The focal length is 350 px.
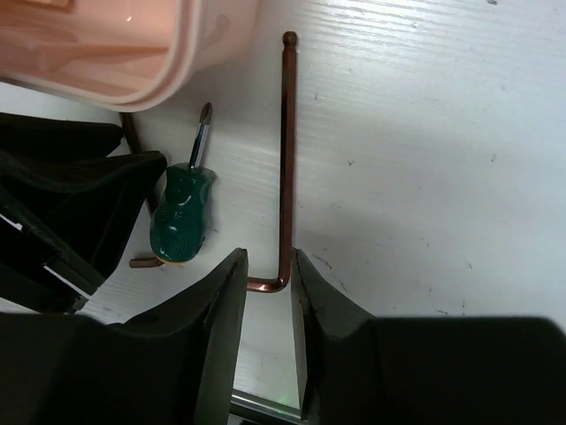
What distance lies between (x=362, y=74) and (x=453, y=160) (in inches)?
2.66

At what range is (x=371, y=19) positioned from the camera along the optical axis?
0.17 meters

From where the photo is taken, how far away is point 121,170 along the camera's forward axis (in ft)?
0.55

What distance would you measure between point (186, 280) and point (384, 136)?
16.8 cm

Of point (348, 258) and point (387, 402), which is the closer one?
point (387, 402)

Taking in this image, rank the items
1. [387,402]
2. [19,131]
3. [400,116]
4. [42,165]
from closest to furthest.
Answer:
[387,402], [42,165], [19,131], [400,116]

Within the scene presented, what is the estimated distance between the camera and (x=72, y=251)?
0.459 ft

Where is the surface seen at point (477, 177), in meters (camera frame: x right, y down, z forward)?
(0.106, -0.022, 0.188)

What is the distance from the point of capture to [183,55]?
88 millimetres

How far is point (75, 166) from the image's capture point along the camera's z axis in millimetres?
146

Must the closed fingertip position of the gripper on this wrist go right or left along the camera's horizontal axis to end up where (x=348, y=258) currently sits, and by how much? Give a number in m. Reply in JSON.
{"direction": "right", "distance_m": 0.048}

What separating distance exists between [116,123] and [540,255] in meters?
0.27

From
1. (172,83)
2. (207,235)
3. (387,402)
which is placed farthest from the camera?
(207,235)

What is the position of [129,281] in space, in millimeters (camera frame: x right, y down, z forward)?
(-118, 48, 264)

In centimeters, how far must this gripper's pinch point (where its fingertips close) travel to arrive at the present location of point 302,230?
7.4

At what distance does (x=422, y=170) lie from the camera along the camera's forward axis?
192 millimetres

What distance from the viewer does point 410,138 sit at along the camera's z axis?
0.19m

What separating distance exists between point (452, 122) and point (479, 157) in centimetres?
2.4

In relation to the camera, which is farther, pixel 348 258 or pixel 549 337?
pixel 348 258

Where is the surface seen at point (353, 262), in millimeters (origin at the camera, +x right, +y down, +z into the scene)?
(45, 29, 222)

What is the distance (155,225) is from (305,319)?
15.3cm

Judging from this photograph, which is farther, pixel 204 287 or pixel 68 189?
pixel 68 189

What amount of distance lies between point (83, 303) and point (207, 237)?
0.290ft

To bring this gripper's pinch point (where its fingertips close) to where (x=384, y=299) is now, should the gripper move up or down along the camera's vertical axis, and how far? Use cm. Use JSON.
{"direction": "down", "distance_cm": 3.8}

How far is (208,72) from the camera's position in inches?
7.59

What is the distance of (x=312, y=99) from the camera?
188 millimetres

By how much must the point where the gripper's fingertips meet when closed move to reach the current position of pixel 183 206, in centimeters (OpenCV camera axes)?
(-5.2, -2.3, 5.3)
